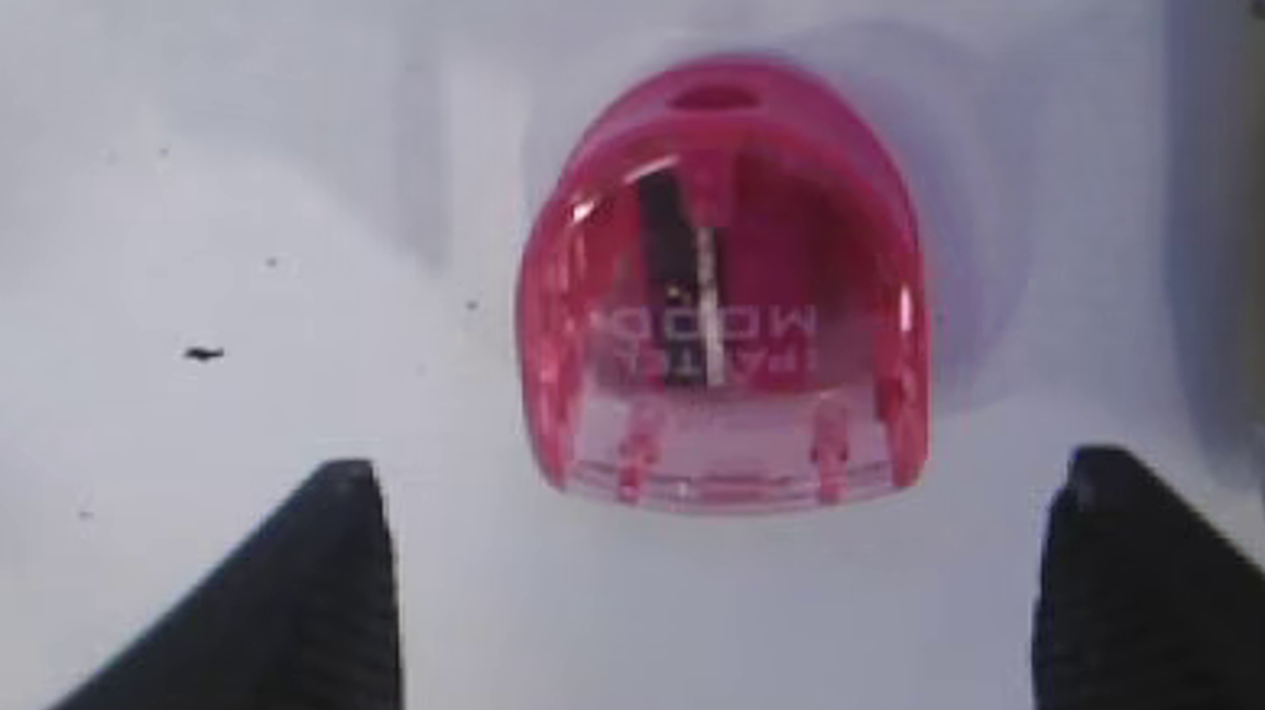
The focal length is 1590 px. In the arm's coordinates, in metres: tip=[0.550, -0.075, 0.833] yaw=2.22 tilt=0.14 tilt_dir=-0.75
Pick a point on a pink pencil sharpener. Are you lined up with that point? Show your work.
Pink pencil sharpener: at (721, 299)
Going straight down, the gripper lands at: (734, 351)
Gap right in the image ~ -0.001 m
Gap up in the image ~ 0.005 m
Image right, in the arm's axes = (cos(yaw), sin(yaw)) = (cos(2.22), sin(2.22)) = (-0.605, 0.797)
Image up, in the arm's axes = (-sin(yaw), cos(yaw)) = (-0.797, -0.605)
Move = gap right * image right + gap up * image up = -0.001 * (-0.605, 0.797) + 0.005 * (-0.797, -0.605) = (-0.003, -0.004) m
Goal = tip + move = (0.550, -0.075) + (-0.003, -0.004) = (0.547, -0.079) m
Distance to move = sqrt((-0.003)**2 + (-0.004)**2) = 0.005 m
Lined up (within 0.02 m)? 0.005 < 0.02, so yes
